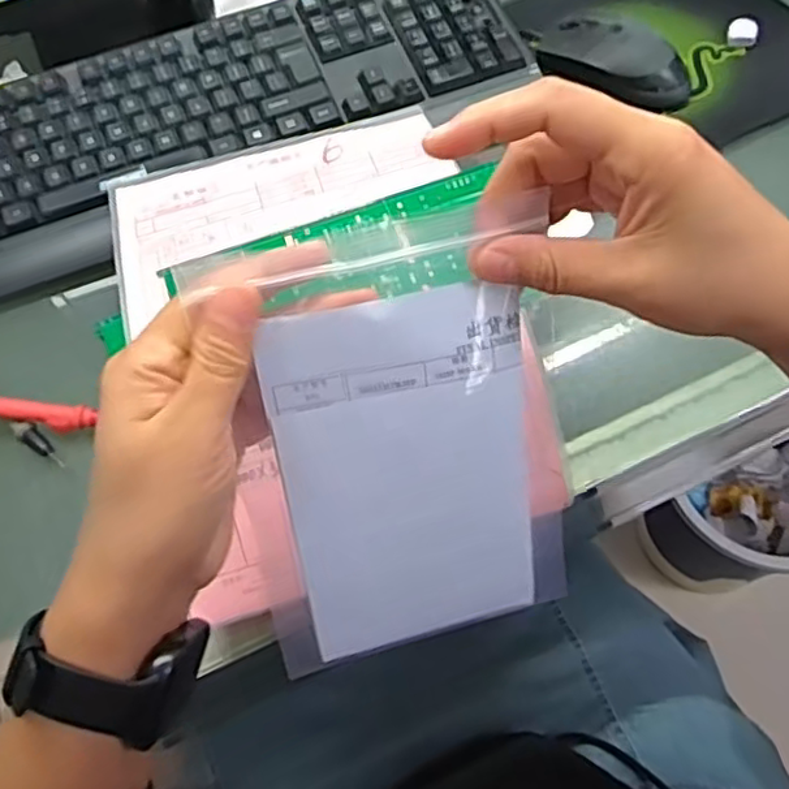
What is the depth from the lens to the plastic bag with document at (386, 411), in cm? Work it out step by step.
Edge pixels: (338, 228), (439, 632)
True size across the view: about 17.4 cm
Size in pixels = sqrt((439 - 338)^2 + (632 - 228)^2) = 416 px
Focal length: about 760 px
Depth = focal length * true size / size in pixels = 760 * 17.4 / 416 = 31.8 cm
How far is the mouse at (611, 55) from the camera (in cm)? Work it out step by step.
Edge pixels: (535, 40), (690, 95)
True size across the view: about 11.9 cm
Size in pixels = sqrt((690 - 535)^2 + (95 - 40)^2) = 164 px
Depth = focal length * true size / size in pixels = 760 * 11.9 / 164 = 55.1 cm
